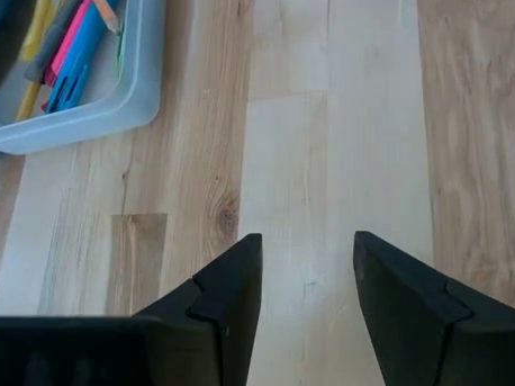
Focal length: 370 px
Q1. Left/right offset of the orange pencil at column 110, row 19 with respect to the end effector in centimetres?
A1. 11.9cm left.

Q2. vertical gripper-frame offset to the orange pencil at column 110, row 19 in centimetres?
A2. 7.7cm up.

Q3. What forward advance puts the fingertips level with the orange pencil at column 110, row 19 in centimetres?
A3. 16.1cm.

